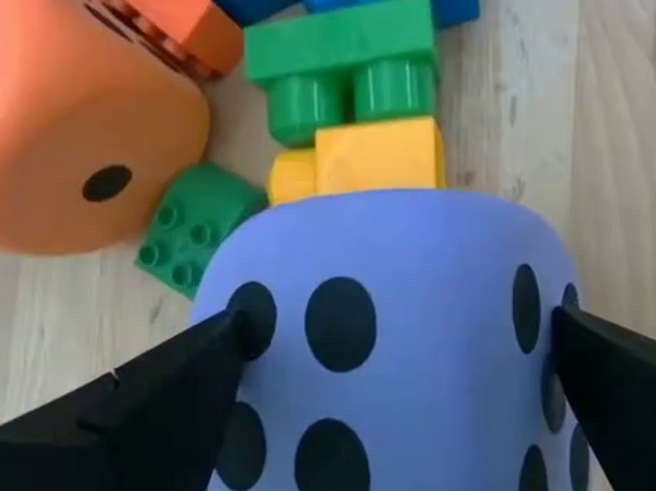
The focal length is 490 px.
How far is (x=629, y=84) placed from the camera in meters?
0.143

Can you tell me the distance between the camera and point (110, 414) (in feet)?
0.211

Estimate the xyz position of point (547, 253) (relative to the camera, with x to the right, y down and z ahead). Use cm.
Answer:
(4.8, 0.2, 10.6)

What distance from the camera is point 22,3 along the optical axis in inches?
4.95

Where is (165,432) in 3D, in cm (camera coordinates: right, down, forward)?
(-2.4, 2.8, 7.4)

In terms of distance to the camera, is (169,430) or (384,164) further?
(384,164)

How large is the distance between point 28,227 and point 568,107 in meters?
0.169

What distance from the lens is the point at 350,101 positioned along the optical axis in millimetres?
155

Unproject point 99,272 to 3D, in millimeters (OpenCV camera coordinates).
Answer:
(-96, 11, 210)

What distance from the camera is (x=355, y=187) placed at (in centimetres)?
14.6

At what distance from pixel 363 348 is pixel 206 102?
0.125 meters

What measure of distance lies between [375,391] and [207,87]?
0.473 ft

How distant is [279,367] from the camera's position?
9.9 cm

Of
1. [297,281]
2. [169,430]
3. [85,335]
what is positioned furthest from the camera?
[85,335]

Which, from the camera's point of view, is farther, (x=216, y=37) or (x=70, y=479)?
(x=216, y=37)

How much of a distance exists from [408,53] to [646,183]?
0.081 meters

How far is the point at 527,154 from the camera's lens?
15.4 cm

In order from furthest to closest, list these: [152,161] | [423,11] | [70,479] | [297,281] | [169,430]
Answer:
[152,161]
[423,11]
[297,281]
[169,430]
[70,479]

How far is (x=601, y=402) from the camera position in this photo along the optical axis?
8.7 cm

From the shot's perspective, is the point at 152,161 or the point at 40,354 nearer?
the point at 152,161

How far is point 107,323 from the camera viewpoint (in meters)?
0.210

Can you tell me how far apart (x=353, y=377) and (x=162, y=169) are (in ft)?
0.381

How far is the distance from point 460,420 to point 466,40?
0.125 m
